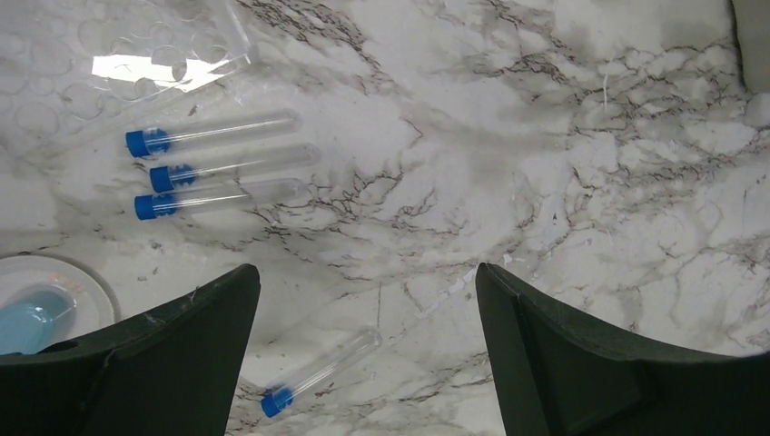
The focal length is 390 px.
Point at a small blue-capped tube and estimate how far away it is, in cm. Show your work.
Position in the image: (159, 140)
Edge pixels: (126, 144), (300, 120)
Apparent size = sqrt((300 - 126)^2 + (144 - 120)^2) = 176 px
Actual size ≈ 8.6 cm
Distance = focal length * actual size / apparent size = 390 * 8.6 / 176 = 19.1 cm
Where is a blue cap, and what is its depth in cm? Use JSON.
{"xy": [279, 399], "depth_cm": 24.2}
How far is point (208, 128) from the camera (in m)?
0.206
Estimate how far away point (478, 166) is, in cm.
25.6
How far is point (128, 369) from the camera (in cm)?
7.1
